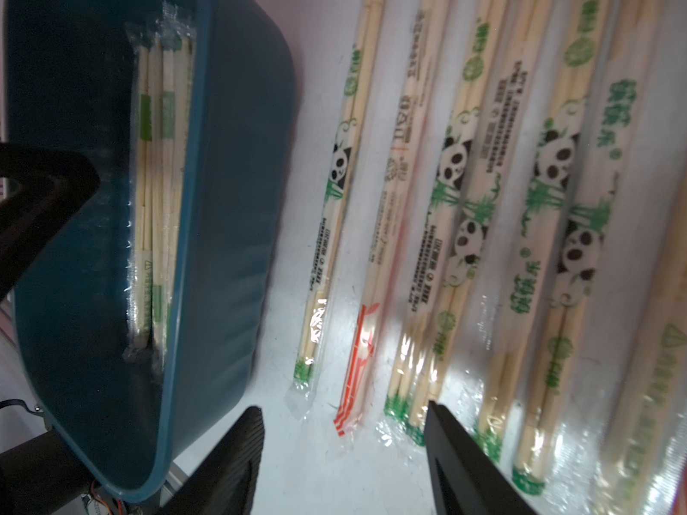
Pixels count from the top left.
(1) whats the distance gripper tips -> the teal storage box at column 126, row 421
A. 35.2 cm
B. 16.9 cm
Solution: B
